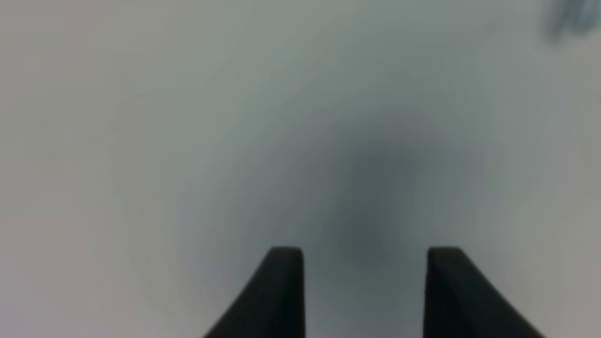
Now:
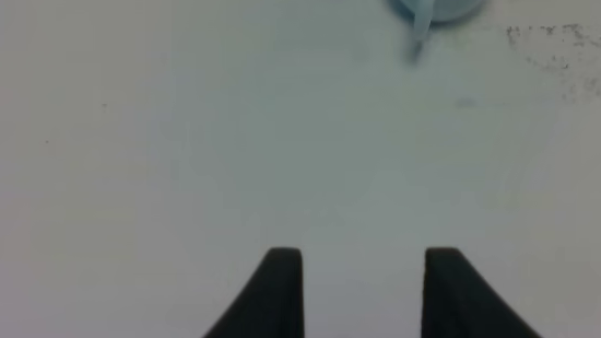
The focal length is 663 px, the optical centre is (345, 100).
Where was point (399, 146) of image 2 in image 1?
[528, 150]
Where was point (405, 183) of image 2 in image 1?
[531, 197]
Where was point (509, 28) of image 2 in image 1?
out of view
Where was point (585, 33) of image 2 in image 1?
out of view
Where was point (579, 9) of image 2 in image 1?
out of view
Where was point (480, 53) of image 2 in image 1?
out of view
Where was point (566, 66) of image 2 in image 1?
out of view
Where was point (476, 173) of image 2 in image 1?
out of view
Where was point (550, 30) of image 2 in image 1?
out of view
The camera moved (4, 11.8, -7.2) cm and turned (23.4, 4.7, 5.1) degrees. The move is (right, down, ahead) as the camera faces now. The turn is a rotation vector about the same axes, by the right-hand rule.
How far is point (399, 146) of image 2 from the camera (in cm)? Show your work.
Match in image 1: (528, 150)
Lens distortion: small
Corrected for the turn = (528, 150) rotated by (-23.4, -4.7, -5.1) degrees = (505, 427)
Disparity in y = 427 - 146 = 281 px
Pixels from centre = 427 - 100 = 327 px
Depth = (focal length * move down - pixels from centre * move ahead) / disparity = (663 * 11.8 - 327 * (-7.2)) / 281 = (7823.4 - (-2354.4)) / 281 = 10177.8 / 281 = 36.2 cm
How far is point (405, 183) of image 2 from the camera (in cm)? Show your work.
Match in image 1: (531, 197)
Lens distortion: small
Corrected for the turn = (531, 197) rotated by (-23.4, -4.7, -5.1) degrees = (519, 485)
Disparity in y = 485 - 183 = 302 px
Pixels from centre = 485 - 100 = 385 px
Depth = (focal length * move down - pixels from centre * move ahead) / disparity = (663 * 11.8 - 385 * (-7.2)) / 302 = (7823.4 - (-2772)) / 302 = 10595.4 / 302 = 35.1 cm
